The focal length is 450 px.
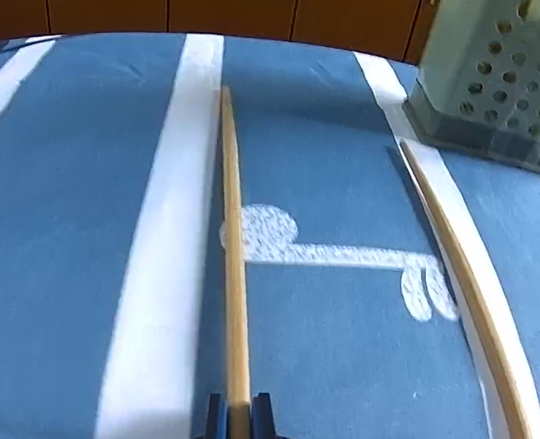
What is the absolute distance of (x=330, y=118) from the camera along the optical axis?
0.268 metres

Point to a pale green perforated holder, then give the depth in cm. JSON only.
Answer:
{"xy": [529, 82], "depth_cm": 23.2}

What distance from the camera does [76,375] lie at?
5.00 inches

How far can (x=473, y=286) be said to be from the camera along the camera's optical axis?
0.588 ft

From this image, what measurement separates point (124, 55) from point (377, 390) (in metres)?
0.278

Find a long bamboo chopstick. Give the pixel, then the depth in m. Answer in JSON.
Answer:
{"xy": [235, 261], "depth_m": 0.164}

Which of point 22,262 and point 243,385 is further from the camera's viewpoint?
point 22,262

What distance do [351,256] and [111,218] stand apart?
0.331ft

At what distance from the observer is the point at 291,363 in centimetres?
14.4

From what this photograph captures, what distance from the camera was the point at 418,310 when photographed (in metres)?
0.169

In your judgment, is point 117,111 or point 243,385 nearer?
point 243,385

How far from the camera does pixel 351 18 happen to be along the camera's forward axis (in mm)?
1314

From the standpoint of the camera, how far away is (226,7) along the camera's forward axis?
1.274 meters

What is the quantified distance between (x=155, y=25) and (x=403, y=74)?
3.815ft

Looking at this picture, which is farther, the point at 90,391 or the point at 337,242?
the point at 337,242

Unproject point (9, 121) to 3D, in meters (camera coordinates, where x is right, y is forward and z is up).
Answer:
(-0.149, 0.227, 0.063)

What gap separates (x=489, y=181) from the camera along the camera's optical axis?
25.4 cm

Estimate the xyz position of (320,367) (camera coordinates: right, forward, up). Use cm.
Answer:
(1.7, 14.4, -4.9)
